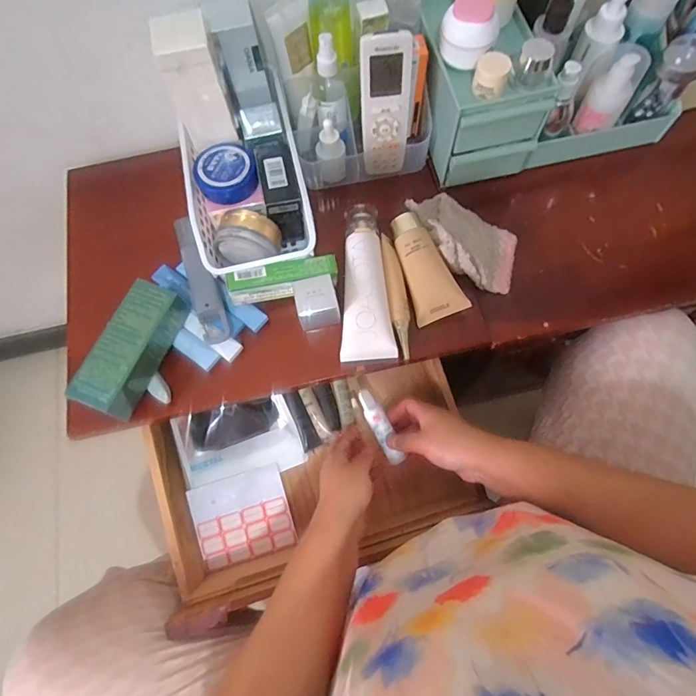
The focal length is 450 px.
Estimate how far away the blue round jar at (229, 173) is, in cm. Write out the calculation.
Opposite edges: (192, 173), (257, 174)
Real span parallel to the image plane ≈ 7.1 cm
Apparent span = √((257 - 192)² + (174 - 173)²) = 65 px
Distance from the camera = focal length × real span / apparent span = 450 × 7.1 / 65 = 49.2 cm
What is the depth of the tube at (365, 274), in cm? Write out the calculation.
Opposite edges: (369, 205), (368, 361)
Real span parallel to the image plane ≈ 17.3 cm
Apparent span = √((369 - 368)² + (361 - 205)²) = 156 px
Distance from the camera = focal length × real span / apparent span = 450 × 17.3 / 156 = 49.9 cm
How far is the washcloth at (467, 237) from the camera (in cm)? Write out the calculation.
Opposite edges: (404, 204), (512, 270)
Real span parallel to the image plane ≈ 14.5 cm
Apparent span = √((512 - 404)² + (270 - 204)²) = 127 px
Distance from the camera = focal length × real span / apparent span = 450 × 14.5 / 127 = 51.4 cm
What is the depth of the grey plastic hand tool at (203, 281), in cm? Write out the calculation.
Opposite edges: (182, 217), (220, 343)
Real span parallel to the image plane ≈ 14.1 cm
Apparent span = √((220 - 182)² + (343 - 217)²) = 132 px
Distance from the camera = focal length × real span / apparent span = 450 × 14.1 / 132 = 48.1 cm
